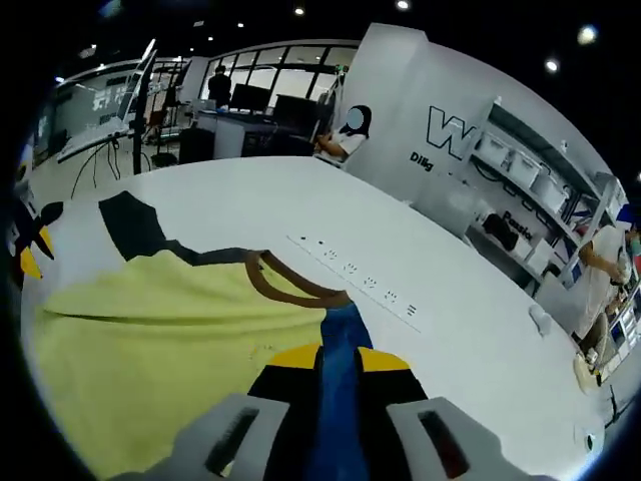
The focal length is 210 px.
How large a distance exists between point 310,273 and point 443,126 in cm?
239.8

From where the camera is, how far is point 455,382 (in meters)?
0.22

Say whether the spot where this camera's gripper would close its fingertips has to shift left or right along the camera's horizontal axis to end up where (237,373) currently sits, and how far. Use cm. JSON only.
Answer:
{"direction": "left", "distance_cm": 9.9}

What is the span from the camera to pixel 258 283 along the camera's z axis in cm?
24.4

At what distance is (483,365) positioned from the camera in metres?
0.26

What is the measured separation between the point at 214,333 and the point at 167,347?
5.7 centimetres

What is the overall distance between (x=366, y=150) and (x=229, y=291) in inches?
99.41

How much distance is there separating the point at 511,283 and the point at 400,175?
1.93 metres

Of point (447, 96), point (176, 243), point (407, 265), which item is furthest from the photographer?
point (447, 96)

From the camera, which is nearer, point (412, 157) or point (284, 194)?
point (284, 194)

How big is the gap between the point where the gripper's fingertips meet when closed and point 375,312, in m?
0.18

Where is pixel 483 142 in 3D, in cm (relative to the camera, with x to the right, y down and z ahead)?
(125.3, -91.5, 127.8)

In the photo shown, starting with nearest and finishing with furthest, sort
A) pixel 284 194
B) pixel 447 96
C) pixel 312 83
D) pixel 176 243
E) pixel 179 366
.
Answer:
1. pixel 179 366
2. pixel 176 243
3. pixel 284 194
4. pixel 447 96
5. pixel 312 83

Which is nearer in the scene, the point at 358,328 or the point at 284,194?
the point at 358,328

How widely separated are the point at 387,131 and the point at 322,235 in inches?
90.76

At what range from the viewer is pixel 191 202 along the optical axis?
351 millimetres

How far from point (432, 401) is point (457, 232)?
5.354ft

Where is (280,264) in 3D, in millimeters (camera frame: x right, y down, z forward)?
(-75, 18, 290)

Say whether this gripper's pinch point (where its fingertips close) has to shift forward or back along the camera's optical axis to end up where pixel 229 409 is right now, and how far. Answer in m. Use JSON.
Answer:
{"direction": "back", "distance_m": 0.078}

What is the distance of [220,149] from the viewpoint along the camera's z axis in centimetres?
183.6

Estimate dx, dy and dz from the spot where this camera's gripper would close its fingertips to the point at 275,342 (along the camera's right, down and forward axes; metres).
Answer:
(-0.071, 0.037, 0.068)

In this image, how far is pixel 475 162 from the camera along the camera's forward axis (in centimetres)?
176.8

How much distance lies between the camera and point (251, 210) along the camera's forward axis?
40.3 centimetres

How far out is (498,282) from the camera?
1.891 ft

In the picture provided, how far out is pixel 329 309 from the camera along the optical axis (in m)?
0.25

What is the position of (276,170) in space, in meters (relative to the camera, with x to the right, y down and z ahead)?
(-0.190, -0.266, 0.646)

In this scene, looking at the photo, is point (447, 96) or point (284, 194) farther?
point (447, 96)
